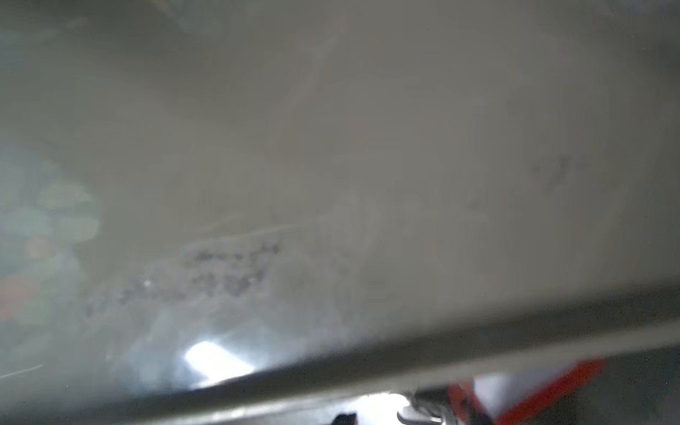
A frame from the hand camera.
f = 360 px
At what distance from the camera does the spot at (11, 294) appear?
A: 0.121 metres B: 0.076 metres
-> B
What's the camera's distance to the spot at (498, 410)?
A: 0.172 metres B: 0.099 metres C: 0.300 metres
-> B
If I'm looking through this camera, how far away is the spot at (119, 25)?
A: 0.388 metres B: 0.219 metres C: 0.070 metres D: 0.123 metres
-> C
